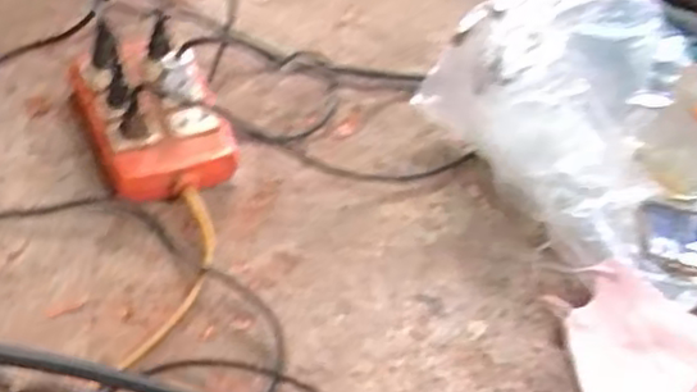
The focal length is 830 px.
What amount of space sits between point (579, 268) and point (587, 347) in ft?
0.213

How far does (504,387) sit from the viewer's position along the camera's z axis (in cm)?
63.0

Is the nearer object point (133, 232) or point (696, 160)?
point (133, 232)

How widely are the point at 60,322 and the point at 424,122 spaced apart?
0.378m

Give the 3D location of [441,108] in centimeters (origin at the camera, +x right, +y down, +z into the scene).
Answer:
(8.8, -8.3, 78.6)

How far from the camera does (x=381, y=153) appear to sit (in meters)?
0.776

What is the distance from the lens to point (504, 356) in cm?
64.6

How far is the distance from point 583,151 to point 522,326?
15.6cm

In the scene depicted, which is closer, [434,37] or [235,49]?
[235,49]

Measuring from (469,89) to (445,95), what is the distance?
1.25 inches

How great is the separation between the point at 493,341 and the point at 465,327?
0.024 metres

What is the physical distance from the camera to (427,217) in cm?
72.8

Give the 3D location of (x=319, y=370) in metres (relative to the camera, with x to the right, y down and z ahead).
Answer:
(-0.021, 0.128, 0.615)

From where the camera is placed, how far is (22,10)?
32.45 inches

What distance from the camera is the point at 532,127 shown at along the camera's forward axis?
69.8 cm

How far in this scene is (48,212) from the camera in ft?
2.166

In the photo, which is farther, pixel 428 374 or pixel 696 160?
pixel 696 160

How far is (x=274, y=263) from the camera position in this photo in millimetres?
677

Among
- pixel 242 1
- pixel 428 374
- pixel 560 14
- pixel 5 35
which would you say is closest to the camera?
pixel 428 374

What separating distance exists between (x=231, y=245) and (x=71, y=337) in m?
0.147

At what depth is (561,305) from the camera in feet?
2.175

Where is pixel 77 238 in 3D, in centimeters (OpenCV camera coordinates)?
(-21.6, 3.4, 65.6)

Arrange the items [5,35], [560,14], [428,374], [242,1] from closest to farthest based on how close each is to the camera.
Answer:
[428,374] → [560,14] → [5,35] → [242,1]
